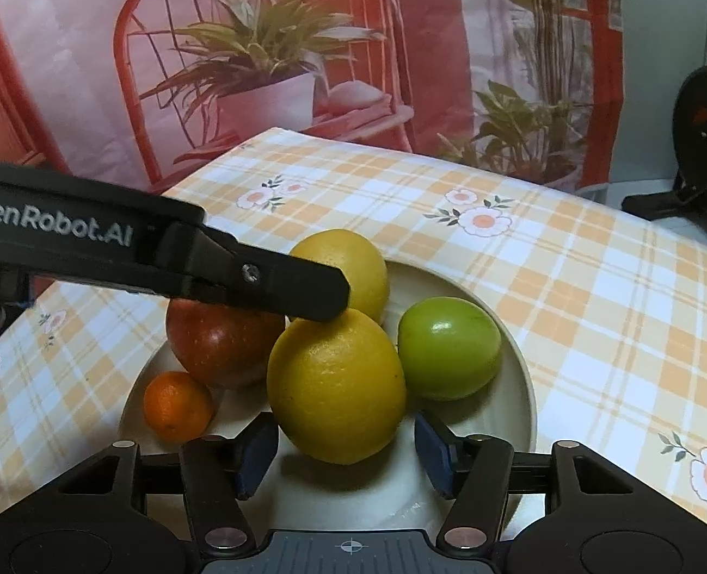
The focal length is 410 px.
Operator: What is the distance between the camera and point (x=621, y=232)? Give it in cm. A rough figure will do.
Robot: 25 cm.
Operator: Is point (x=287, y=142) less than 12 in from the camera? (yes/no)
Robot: No.
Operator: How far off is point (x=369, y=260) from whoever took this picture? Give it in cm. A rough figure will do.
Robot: Maybe 19 cm.
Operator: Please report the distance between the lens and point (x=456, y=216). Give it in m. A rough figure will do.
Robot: Somewhere near 0.30 m.
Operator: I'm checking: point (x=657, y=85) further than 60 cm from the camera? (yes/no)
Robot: Yes.
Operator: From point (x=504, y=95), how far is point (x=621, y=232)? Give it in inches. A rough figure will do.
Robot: 19 in
